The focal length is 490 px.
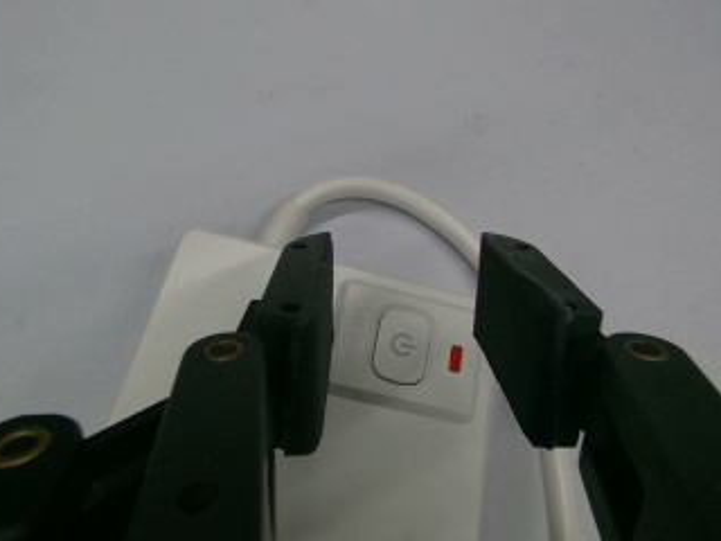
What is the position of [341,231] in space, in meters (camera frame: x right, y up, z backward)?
(-0.006, 0.013, -0.158)

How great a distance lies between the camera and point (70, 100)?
16.5 centimetres

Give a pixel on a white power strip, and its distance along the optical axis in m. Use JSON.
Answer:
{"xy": [199, 280], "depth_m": 0.122}

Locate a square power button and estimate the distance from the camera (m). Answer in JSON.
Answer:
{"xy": [397, 343], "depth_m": 0.120}

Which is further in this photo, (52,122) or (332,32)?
(332,32)

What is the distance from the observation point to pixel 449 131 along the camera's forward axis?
0.181m

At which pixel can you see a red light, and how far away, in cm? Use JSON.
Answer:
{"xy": [458, 359], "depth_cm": 12.0}

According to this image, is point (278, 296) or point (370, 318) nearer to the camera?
point (278, 296)

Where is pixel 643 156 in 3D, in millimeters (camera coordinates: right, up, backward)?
(111, 45, -188)

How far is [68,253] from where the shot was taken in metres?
0.145

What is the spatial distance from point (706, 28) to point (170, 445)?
0.282m

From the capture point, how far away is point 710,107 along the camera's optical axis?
204 millimetres

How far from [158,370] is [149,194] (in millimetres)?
67

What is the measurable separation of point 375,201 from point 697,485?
0.413 feet

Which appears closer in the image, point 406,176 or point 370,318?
point 370,318

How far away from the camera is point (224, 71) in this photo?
17.8 cm

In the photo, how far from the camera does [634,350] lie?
74mm

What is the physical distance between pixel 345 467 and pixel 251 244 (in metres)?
0.060

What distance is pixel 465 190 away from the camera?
171 millimetres

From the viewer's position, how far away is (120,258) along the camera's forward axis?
0.147 meters
